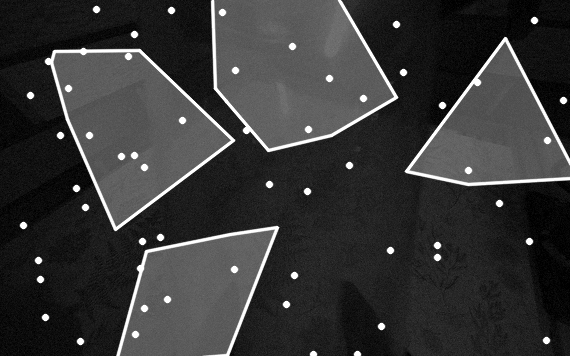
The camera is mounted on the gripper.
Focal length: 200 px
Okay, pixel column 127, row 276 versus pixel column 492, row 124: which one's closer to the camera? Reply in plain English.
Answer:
The nearer one is pixel column 127, row 276.
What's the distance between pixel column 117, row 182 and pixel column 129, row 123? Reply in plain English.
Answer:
Around 139 millimetres, point to point.
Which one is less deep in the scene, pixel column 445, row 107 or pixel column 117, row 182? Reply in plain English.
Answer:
Pixel column 117, row 182 is closer to the camera.
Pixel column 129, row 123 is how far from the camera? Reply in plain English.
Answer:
462 millimetres from the camera.
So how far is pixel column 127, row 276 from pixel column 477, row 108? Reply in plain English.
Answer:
The distance is about 773 millimetres.
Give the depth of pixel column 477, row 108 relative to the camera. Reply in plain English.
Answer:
I'd say 484 millimetres.
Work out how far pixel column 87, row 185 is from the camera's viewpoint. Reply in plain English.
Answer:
I'd estimate 432 millimetres.
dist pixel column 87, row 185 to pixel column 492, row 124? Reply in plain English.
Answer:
My estimate is 944 millimetres.
